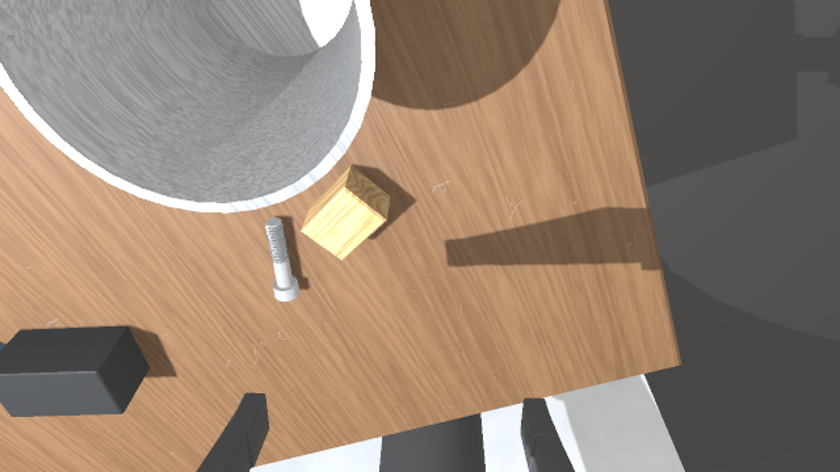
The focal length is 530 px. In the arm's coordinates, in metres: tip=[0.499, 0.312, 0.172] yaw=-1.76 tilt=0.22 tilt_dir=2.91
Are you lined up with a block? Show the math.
Block: pixel (347, 214)
Going straight down, the gripper lands at: (408, 226)
Offset right in the picture ~ -0.025 m
Offset up in the picture ~ 0.021 m
Picture right, in the arm's axes = (cos(yaw), sin(yaw)) = (cos(-1.76), sin(-1.76)) = (-0.188, -0.982)
Picture up, in the arm's axes = (-sin(yaw), cos(yaw)) = (0.982, -0.188)
Move = offset right * picture right + offset up * picture up = -0.025 * (-0.188, -0.982) + 0.021 * (0.982, -0.188) = (0.025, 0.021) m
New position = tip + move = (0.499, 0.312) + (0.025, 0.021) = (0.524, 0.333) m
Distance to move = sqrt(0.025**2 + 0.021**2) = 0.033 m
Lined up (within 0.02 m)? 0.033 >= 0.02, so no
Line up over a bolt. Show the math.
Bolt: pixel (281, 262)
Going straight down, the gripper lands at: (408, 226)
Offset right in the picture ~ -0.061 m
Offset up in the picture ~ -0.016 m
Picture right, in the arm's axes = (cos(yaw), sin(yaw)) = (cos(-1.76), sin(-1.76)) = (-0.188, -0.982)
Picture up, in the arm's axes = (-sin(yaw), cos(yaw)) = (0.982, -0.188)
Move = offset right * picture right + offset up * picture up = -0.061 * (-0.188, -0.982) + (-0.016) * (0.982, -0.188) = (-0.004, 0.063) m
New position = tip + move = (0.499, 0.312) + (-0.004, 0.063) = (0.495, 0.375) m
Distance to move = sqrt((-0.004)**2 + 0.063**2) = 0.063 m
Lined up before moving (within 0.02 m)? 0.063 >= 0.02, so no
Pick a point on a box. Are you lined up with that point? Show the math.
Box: pixel (70, 371)
Going straight down, the gripper lands at: (408, 226)
Offset right in the picture ~ -0.171 m
Offset up in the picture ~ -0.069 m
Picture right, in the arm's axes = (cos(yaw), sin(yaw)) = (cos(-1.76), sin(-1.76)) = (-0.188, -0.982)
Picture up, in the arm's axes = (-sin(yaw), cos(yaw)) = (0.982, -0.188)
Move = offset right * picture right + offset up * picture up = -0.171 * (-0.188, -0.982) + (-0.069) * (0.982, -0.188) = (-0.036, 0.181) m
New position = tip + move = (0.499, 0.312) + (-0.036, 0.181) = (0.463, 0.493) m
Distance to move = sqrt((-0.036)**2 + 0.181**2) = 0.185 m
Lined up (within 0.02 m)? 0.185 >= 0.02, so no
